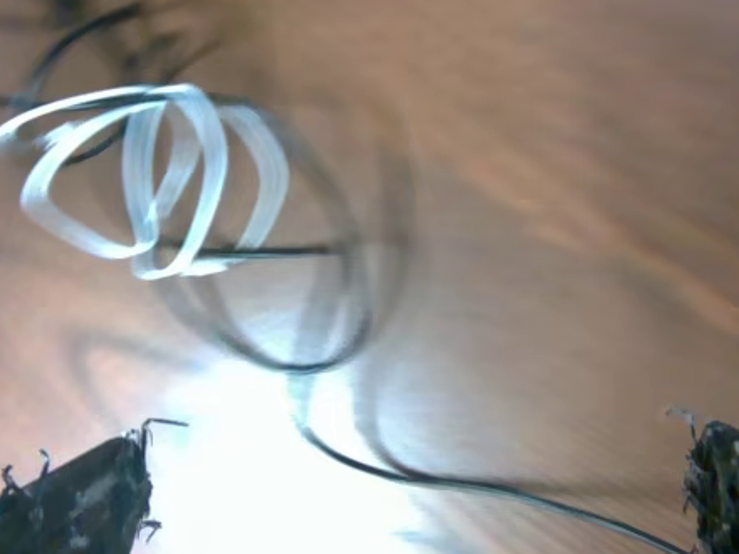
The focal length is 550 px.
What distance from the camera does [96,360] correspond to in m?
0.371

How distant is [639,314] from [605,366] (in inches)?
1.37

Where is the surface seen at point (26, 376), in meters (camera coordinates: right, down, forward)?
(-0.233, 0.068, 0.383)

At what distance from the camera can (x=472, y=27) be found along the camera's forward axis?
0.326 metres

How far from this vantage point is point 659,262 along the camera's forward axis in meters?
0.296

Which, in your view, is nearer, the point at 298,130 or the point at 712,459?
the point at 712,459

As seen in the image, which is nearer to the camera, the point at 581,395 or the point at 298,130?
the point at 581,395

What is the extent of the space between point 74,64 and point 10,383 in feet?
0.732

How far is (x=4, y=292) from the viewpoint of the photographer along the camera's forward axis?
389 millimetres

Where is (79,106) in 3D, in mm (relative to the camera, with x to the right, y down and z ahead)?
(-196, -116, 383)

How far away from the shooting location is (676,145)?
29.7cm

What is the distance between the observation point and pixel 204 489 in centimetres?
35.0

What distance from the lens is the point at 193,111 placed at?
1.194 ft

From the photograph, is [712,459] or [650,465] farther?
[650,465]

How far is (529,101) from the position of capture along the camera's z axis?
31.6 centimetres

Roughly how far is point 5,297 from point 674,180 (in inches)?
17.21

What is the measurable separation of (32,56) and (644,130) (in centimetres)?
40.7

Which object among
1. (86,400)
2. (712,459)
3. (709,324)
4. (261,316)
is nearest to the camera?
(712,459)

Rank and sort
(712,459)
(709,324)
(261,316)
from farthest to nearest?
(261,316), (709,324), (712,459)

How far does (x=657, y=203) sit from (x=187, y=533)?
350 mm

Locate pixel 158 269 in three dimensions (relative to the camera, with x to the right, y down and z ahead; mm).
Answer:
(-137, -5, 364)

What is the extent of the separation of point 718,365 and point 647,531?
10.0cm

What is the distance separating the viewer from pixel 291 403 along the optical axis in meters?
0.339
